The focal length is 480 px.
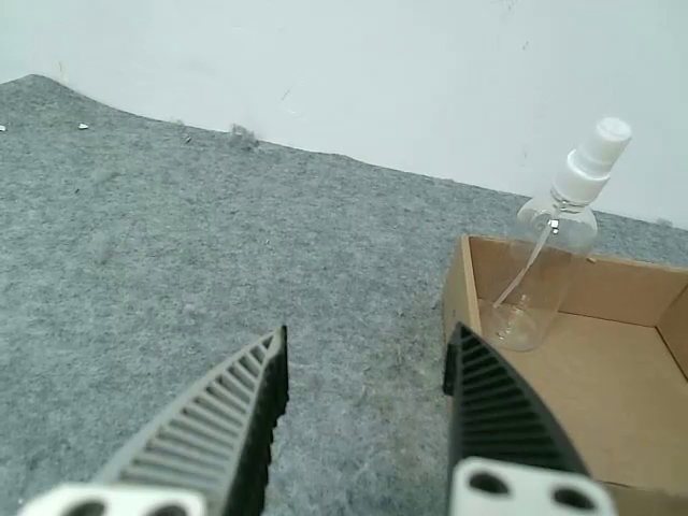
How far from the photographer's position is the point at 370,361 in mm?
256

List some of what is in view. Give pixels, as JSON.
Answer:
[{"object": "box", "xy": [603, 356]}, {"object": "capped bottle", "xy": [547, 247]}]

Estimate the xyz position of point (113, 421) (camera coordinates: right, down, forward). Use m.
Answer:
(-0.104, 0.073, 0.222)

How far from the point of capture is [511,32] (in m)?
0.387

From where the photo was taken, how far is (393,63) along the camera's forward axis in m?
0.430

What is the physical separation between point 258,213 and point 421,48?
20.9 centimetres

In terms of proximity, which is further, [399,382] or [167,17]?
[167,17]

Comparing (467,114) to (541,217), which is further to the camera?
(467,114)

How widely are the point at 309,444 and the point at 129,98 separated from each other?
0.416 meters

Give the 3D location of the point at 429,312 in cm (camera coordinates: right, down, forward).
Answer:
(5.2, 3.1, 29.0)

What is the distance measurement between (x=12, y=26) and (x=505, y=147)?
49.8cm

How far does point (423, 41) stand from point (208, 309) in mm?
291

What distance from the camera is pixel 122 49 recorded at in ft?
1.534

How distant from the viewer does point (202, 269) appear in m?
0.296

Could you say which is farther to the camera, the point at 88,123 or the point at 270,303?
the point at 88,123

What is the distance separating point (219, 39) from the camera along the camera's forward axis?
0.453 m

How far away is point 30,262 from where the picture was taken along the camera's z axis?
29.1cm

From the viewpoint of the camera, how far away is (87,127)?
1.340 ft
